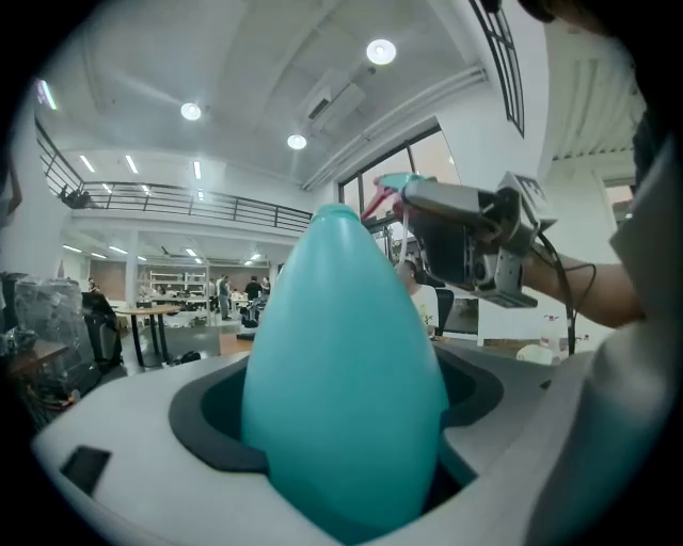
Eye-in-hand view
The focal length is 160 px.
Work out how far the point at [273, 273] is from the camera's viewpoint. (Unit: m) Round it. 5.51 meters
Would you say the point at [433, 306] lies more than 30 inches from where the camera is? yes
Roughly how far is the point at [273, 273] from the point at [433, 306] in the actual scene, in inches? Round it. 215 inches
